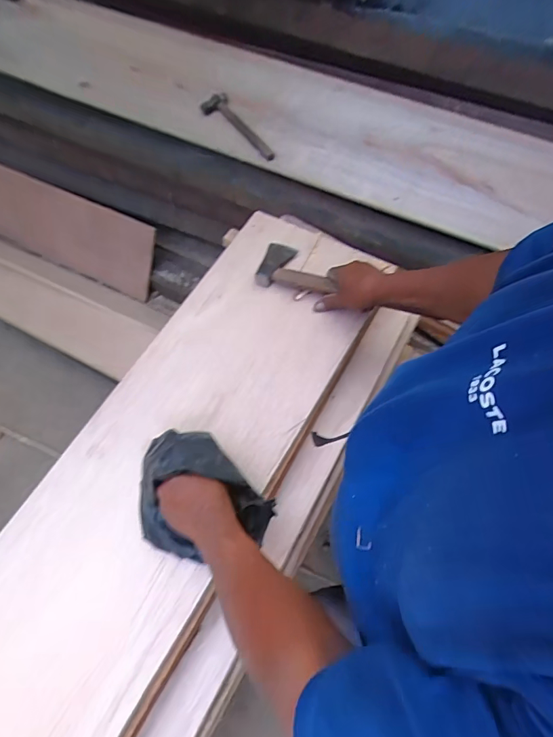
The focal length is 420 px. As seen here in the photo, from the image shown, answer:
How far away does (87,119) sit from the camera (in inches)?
56.41

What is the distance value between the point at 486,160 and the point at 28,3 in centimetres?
198.4

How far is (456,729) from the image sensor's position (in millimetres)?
184

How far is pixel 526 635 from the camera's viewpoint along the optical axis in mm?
159

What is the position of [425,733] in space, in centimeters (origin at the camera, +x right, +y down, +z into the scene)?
(7.1, 17.3, 19.9)

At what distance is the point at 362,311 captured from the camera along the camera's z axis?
70.6 centimetres

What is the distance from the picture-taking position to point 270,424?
0.653m

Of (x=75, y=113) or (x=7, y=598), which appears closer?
(x=7, y=598)

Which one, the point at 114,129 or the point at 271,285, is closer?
the point at 271,285

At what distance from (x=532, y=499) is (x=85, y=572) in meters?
0.597

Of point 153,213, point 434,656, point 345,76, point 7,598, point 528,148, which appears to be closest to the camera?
point 434,656

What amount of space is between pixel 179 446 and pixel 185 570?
0.604ft

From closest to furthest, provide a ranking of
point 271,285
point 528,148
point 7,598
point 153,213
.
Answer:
point 7,598, point 271,285, point 528,148, point 153,213

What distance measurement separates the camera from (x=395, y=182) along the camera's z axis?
1152 millimetres

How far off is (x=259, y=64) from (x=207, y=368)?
1.164 m

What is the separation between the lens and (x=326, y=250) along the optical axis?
0.770 meters

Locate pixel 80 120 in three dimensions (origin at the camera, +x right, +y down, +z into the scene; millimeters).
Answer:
(-675, -858, 1447)

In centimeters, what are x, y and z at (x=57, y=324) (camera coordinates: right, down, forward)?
(-77.8, -15.6, 149.0)

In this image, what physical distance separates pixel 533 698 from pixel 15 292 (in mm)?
1810

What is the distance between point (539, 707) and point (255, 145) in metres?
1.351

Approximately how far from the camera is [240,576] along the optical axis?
1.268 feet

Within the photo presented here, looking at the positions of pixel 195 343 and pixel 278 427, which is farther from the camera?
pixel 195 343

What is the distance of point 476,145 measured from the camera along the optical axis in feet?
3.897
